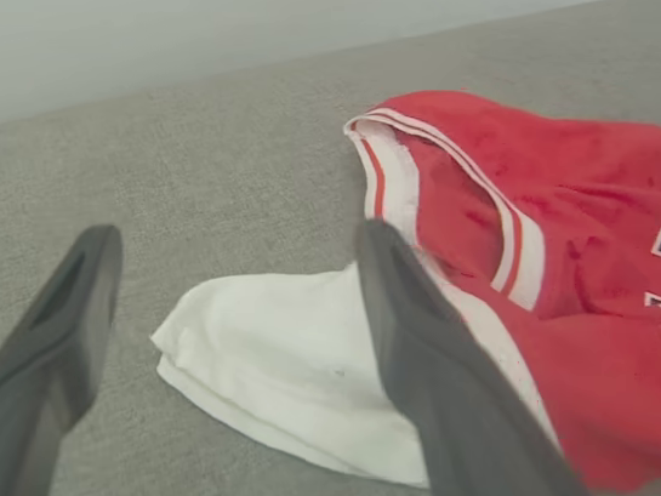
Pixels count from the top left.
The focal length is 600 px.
what depth is pixel column 382, row 161 at
A. 63.8 centimetres B. 29.3 centimetres
-> B
Give an estimate of the distance between the sleeve at column 280, row 368 and pixel column 412, row 289.
A. 14.8 centimetres B. 22.9 centimetres
-> A
How far from the camera would you say pixel column 313, row 274 is?
A. 13.2 centimetres B. 26.9 centimetres
-> B
Distance of the sleeve at column 280, row 368 from the lens?
A. 22.8 centimetres B. 45.8 centimetres
-> A
How far is pixel column 291, row 414 away from pixel column 382, row 161?
A. 27.0 centimetres B. 13.1 centimetres C. 6.4 centimetres
-> B
Give the 3D distance separating pixel column 417, row 186 and pixel column 586, row 237.
A. 2.1 centimetres B. 7.2 centimetres C. 3.9 centimetres
-> B
Distance of pixel column 313, row 274 relative to pixel column 51, row 72?
A. 76.3 centimetres B. 41.1 centimetres
-> B
Pixel column 586, row 237 is less than 10 centimetres from camera, true?
A. No B. Yes
-> A
